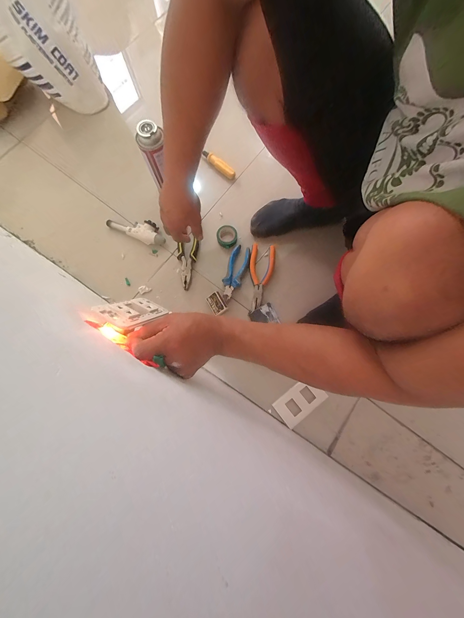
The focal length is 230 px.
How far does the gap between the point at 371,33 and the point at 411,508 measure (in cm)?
83.1

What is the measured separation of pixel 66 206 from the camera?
67.1 cm

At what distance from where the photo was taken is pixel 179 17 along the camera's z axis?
0.249 m

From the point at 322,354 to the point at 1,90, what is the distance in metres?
1.088

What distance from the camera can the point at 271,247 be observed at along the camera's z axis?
2.016ft

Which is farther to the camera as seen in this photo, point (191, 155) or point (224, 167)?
point (224, 167)

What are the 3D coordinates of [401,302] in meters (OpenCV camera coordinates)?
(0.140, -0.006, 0.187)

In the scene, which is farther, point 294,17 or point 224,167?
point 224,167

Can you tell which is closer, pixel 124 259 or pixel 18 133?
pixel 124 259

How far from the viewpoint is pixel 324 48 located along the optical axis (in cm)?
30.0

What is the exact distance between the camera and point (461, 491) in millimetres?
491

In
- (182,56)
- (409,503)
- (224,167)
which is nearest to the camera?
(182,56)

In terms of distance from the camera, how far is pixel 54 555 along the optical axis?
0.336 meters

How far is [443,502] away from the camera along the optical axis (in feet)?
1.634

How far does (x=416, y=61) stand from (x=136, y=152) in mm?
837

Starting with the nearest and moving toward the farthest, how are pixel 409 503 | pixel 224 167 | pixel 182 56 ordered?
pixel 182 56 → pixel 409 503 → pixel 224 167

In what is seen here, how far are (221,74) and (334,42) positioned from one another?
0.153 metres

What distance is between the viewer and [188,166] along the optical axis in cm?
37.8

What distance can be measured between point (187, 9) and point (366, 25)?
22.1 centimetres

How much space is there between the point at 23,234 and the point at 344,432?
98.2cm

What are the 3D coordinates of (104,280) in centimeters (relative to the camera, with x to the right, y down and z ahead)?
(-33.9, -7.7, 60.4)

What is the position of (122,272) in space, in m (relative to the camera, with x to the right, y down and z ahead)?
(-0.295, -0.098, 0.608)

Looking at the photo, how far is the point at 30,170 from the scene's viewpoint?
68.3 centimetres
